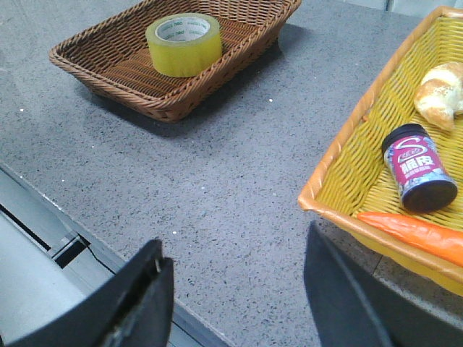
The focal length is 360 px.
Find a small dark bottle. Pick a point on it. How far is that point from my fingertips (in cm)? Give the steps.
Where the fingertips would meet: at (238, 262), depth ≈ 11.7 cm
Small dark bottle: at (428, 189), depth ≈ 31.8 cm
Forward = object depth - fingertip depth = 31.8 - 11.7 = 20.1 cm
Right of the fingertips ≈ 17.3 cm
Down from the fingertips ≈ -1.0 cm
Total distance = √(forward² + right² + down²) = √(20.1² + 17.3² + (-1.0)²) = 26.5 cm
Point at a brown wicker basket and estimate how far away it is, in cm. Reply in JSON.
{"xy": [106, 56], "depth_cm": 57.1}
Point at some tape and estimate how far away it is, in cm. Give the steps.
Position in the image: (197, 45)
Opposite edges: (149, 49), (219, 40)
Size in pixels = √((219 - 149)² + (49 - 40)²) = 71 px
Actual size ≈ 10.4 cm
Distance = focal length × actual size / size in pixels = 360 × 10.4 / 71 = 52.7 cm
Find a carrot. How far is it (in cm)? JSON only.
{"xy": [441, 241], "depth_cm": 29.2}
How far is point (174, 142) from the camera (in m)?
0.457
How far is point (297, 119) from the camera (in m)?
0.471
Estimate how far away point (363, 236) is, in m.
0.270
